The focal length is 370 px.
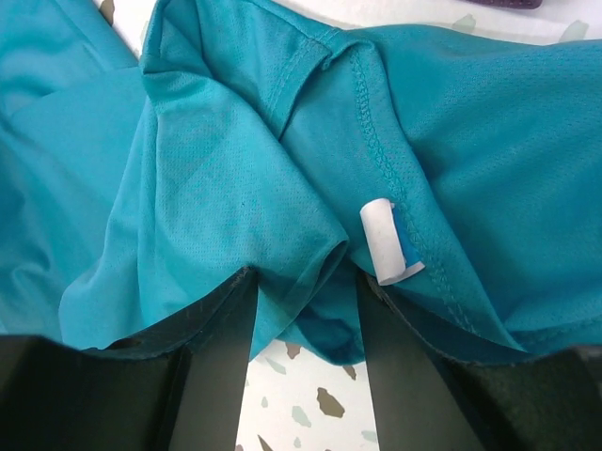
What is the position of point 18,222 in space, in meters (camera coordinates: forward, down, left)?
(0.299, -0.007, 0.237)

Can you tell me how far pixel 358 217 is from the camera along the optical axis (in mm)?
137

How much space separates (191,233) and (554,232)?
0.457ft

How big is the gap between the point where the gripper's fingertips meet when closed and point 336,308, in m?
0.025

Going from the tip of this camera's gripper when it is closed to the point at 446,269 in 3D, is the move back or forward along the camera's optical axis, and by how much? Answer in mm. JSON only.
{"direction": "back", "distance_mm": 27}

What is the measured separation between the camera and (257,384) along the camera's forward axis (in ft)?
0.761

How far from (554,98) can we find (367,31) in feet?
0.238

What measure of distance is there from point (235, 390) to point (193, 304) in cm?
3.0

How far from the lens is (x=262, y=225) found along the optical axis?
14.7 centimetres

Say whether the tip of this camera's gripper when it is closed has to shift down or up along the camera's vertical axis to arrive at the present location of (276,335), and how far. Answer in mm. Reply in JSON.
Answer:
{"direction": "down", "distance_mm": 28}

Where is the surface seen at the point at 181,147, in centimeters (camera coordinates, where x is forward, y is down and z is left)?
(16.4, -3.7, 5.6)

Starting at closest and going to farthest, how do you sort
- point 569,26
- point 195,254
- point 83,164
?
point 569,26 < point 195,254 < point 83,164

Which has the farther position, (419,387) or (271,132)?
(271,132)

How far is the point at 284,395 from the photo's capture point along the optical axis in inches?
8.77

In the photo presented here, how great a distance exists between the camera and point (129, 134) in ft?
0.688

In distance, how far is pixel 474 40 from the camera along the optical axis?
0.129m

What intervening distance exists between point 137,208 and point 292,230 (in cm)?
10.7

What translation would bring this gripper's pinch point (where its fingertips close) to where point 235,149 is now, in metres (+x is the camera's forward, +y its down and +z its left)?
(0.005, -0.052, 0.029)

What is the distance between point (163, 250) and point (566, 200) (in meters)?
0.168

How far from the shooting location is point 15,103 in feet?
0.881

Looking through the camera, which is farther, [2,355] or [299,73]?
[299,73]

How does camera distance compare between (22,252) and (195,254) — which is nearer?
(195,254)

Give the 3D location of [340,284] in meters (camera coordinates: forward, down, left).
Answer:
(0.158, 0.022, -0.014)

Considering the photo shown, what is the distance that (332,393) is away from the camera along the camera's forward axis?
20.5 cm

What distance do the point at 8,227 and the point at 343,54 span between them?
30.7 centimetres

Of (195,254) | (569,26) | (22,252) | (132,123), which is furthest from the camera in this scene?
(22,252)

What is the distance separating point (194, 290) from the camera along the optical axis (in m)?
0.179
